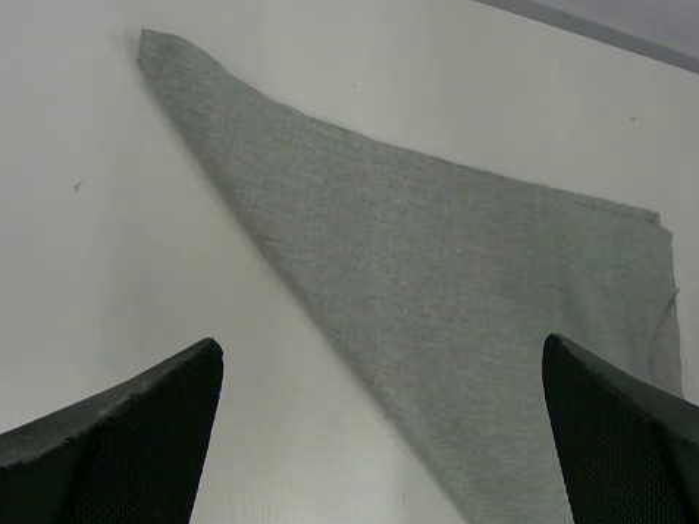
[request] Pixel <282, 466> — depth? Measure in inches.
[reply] From the viewpoint of this photo, pixel <282, 466> is 13.4 inches away.
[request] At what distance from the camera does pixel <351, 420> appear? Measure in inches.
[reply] In this image, the depth of pixel <351, 420> is roughly 14.4 inches.
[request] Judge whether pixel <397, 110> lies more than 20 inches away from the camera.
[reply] No
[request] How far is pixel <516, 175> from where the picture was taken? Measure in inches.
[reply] Pixel <516, 175> lies at roughly 18.6 inches from the camera.
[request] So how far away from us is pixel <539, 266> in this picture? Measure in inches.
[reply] The scene depth at pixel <539, 266> is 18.1 inches.
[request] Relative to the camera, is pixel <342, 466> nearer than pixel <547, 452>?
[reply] Yes
